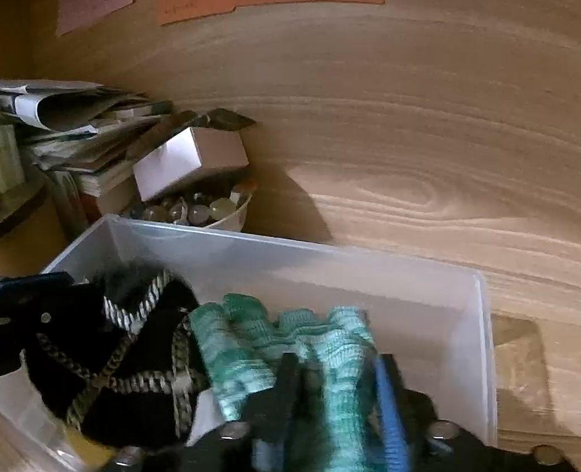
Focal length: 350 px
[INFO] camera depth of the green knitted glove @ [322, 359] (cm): 11.7
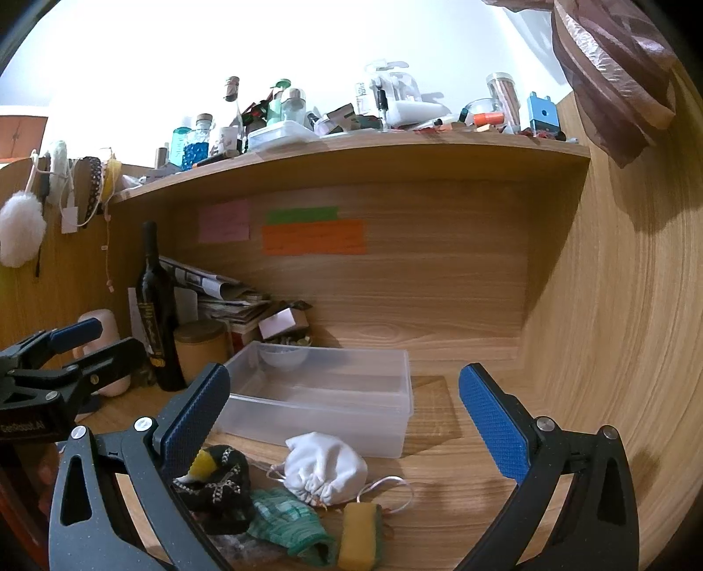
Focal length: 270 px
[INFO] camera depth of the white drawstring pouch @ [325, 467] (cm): 21.4
